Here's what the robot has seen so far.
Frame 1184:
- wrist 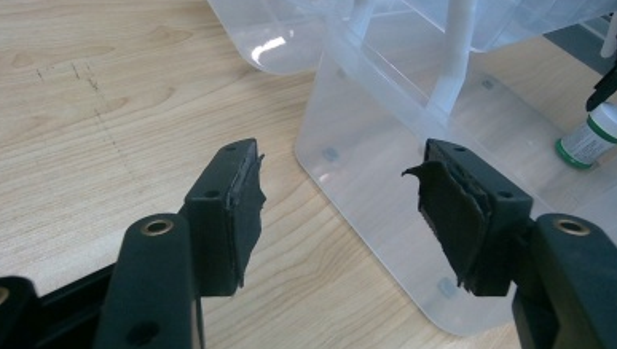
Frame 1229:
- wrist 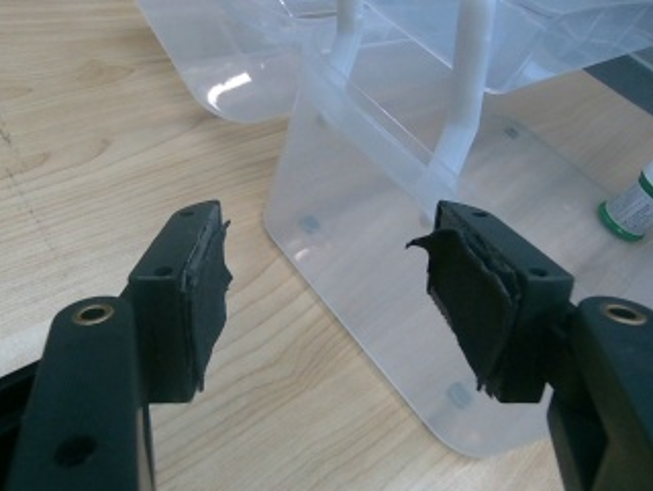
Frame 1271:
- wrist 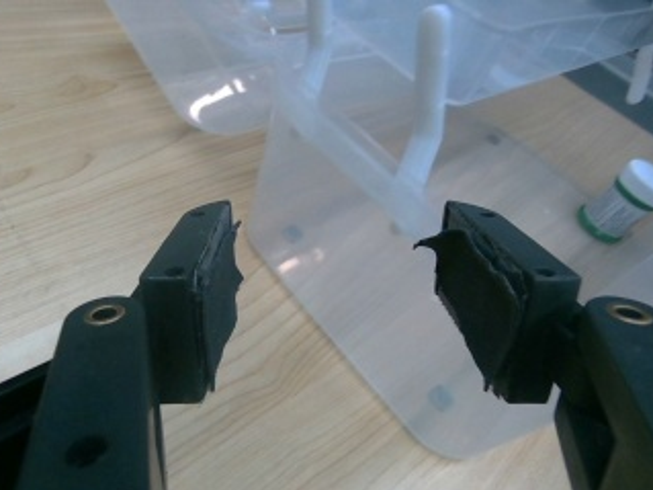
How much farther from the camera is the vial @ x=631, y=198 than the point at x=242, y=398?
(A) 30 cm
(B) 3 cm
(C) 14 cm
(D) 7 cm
(C) 14 cm
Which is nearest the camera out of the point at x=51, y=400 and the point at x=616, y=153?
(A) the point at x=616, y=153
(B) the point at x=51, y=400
(B) the point at x=51, y=400
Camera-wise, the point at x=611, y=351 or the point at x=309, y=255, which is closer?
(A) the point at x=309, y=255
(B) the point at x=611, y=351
(B) the point at x=611, y=351
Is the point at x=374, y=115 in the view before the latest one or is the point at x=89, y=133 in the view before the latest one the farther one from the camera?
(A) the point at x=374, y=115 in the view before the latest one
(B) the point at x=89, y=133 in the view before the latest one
(B) the point at x=89, y=133 in the view before the latest one
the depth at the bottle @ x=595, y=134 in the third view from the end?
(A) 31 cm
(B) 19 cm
(A) 31 cm
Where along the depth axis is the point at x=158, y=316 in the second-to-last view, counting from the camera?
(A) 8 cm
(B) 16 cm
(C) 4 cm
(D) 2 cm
(A) 8 cm
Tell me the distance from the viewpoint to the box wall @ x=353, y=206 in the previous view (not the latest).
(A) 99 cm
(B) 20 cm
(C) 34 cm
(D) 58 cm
(B) 20 cm
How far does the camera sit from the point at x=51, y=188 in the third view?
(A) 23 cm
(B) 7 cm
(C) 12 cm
(A) 23 cm
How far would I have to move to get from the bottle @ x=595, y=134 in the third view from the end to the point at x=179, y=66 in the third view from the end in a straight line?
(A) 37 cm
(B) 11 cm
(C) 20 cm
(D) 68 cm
(A) 37 cm
